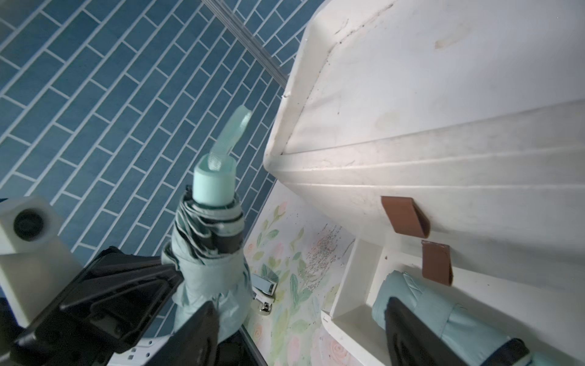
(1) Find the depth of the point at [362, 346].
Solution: 0.229 metres
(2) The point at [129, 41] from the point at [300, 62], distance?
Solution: 0.586 metres
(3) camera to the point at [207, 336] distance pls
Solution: 0.083 metres
